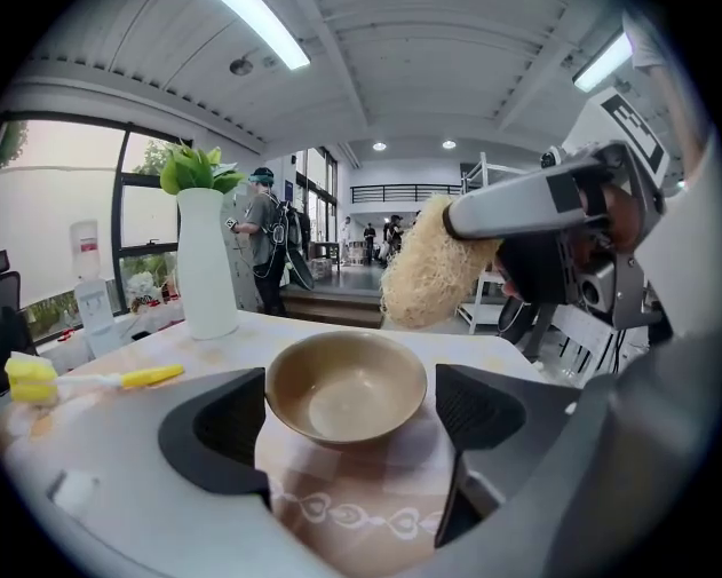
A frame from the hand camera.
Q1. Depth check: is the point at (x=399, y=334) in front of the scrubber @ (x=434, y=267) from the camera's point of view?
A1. no

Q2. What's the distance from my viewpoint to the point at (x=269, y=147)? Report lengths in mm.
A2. 2335 mm, roughly.

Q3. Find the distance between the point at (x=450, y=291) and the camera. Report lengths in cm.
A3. Around 10.8 cm.

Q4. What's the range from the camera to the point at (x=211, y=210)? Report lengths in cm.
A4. The depth is 20.9 cm.

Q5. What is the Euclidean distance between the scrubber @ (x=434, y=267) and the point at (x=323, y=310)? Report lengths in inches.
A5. Looks like 94.5 in.

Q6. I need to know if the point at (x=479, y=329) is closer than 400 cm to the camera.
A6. yes

